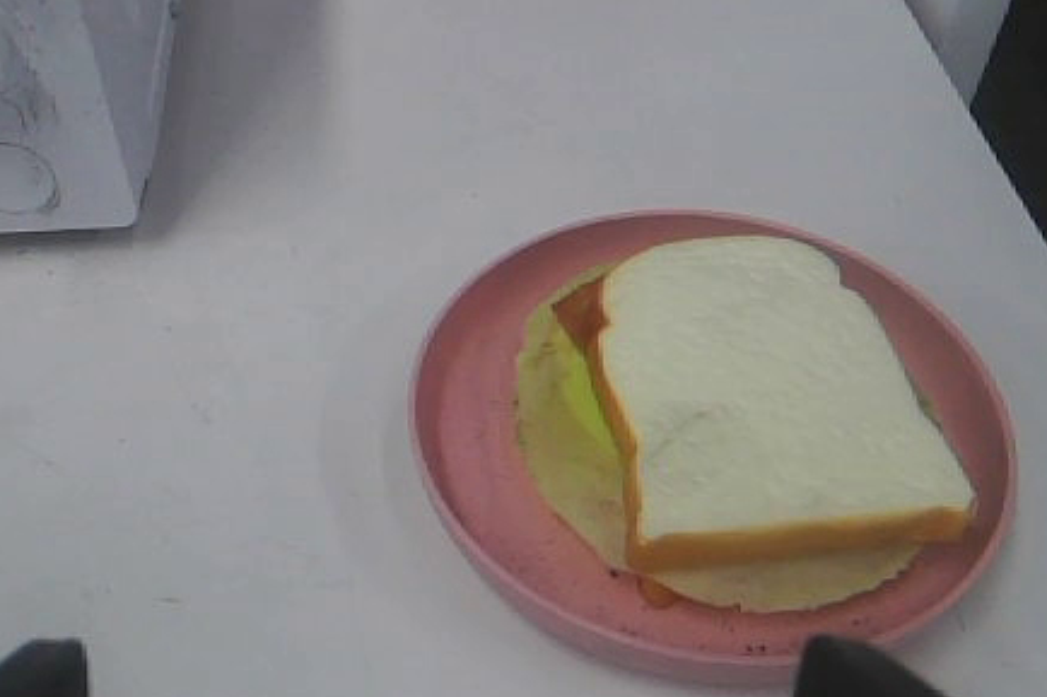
<question>Claim one: the round button located at (10, 179) is longer than the sandwich located at (727, 428). Claim two: the round button located at (10, 179) is shorter than the sandwich located at (727, 428). Which one can be accepted, claim two or claim one?</question>
<answer>claim two</answer>
<question>If the picture were flipped upside down, would the sandwich located at (727, 428) be below the round button located at (10, 179)?</question>
<answer>no</answer>
<question>Suppose the round button located at (10, 179) exactly fills one box and the sandwich located at (727, 428) exactly fills another. Which box holds the sandwich located at (727, 428), the bigger box or the smaller box?</question>
<answer>the bigger box</answer>
<question>If this photo were turned upside down, would the round button located at (10, 179) show up to the right or left of the sandwich located at (727, 428)?</question>
<answer>right</answer>
<question>In the picture, if the round button located at (10, 179) slid a little to the left, would the sideways gap between the round button located at (10, 179) and the sandwich located at (727, 428) widen?</question>
<answer>yes</answer>
